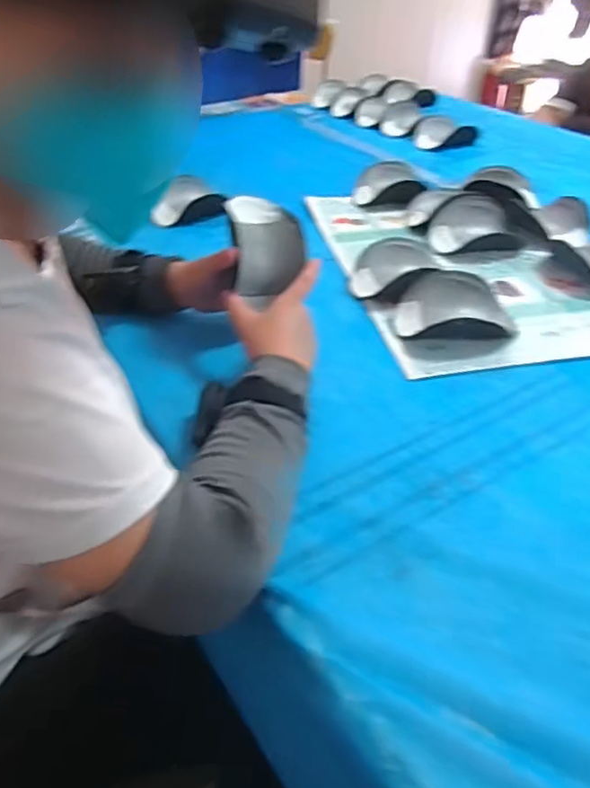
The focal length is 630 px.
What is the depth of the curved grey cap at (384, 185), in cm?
112.0
